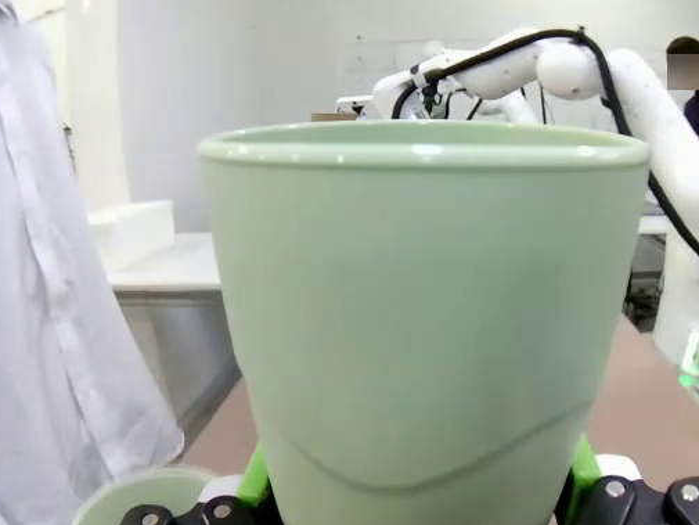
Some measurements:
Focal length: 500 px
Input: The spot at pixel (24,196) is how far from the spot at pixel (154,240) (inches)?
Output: Looks like 40.6 in.
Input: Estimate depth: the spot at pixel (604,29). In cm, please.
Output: The depth is 311.7 cm.
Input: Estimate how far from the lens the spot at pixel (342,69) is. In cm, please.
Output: Roughly 340.9 cm from the viewpoint.
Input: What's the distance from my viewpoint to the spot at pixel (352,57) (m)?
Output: Its depth is about 3.387 m.
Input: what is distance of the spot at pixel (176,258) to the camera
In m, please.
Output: Estimated at 1.420 m.
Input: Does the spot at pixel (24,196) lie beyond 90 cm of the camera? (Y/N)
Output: N.
